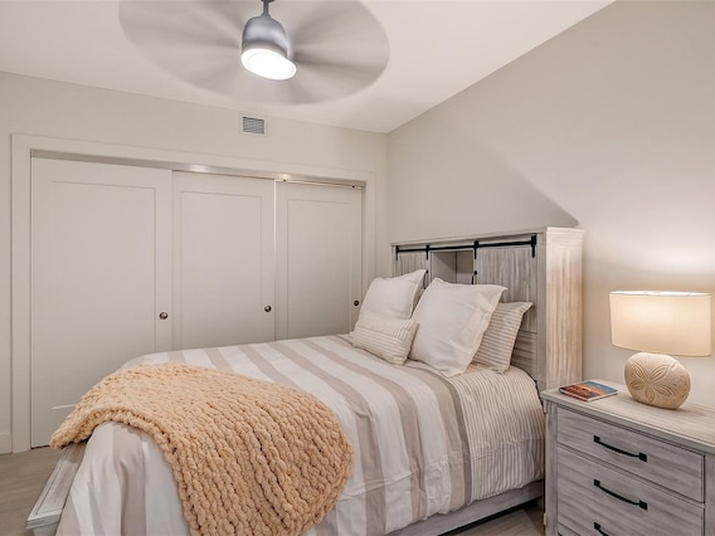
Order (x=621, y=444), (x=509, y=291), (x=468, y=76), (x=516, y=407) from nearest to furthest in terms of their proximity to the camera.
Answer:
(x=621, y=444)
(x=516, y=407)
(x=509, y=291)
(x=468, y=76)

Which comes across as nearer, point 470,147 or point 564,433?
point 564,433

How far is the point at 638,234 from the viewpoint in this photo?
1.84m

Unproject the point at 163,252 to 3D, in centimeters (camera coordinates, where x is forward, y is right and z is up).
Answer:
(307, -155, 13)

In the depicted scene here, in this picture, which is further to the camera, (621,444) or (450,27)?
(450,27)

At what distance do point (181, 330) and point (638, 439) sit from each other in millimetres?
3039

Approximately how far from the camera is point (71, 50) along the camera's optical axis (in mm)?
2382

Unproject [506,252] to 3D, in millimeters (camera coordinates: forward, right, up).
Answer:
(2238, 866, 92)

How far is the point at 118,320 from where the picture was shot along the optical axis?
2955 millimetres

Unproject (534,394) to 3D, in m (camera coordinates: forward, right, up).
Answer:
(1.94, 0.89, -0.64)

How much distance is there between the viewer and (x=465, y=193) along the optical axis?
2915mm

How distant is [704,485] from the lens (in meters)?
1.22

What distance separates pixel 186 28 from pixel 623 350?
2732 millimetres

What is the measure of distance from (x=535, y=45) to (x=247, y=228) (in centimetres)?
251

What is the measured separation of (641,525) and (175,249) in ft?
10.7

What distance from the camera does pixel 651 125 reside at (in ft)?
5.86

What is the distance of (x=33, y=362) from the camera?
2728 millimetres

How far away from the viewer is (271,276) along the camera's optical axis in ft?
11.4

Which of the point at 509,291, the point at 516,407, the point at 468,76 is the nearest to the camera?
the point at 516,407

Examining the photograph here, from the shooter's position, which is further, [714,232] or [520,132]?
[520,132]

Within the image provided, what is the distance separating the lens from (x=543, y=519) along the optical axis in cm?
189

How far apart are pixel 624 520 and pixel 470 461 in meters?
0.57

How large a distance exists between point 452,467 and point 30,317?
293 centimetres
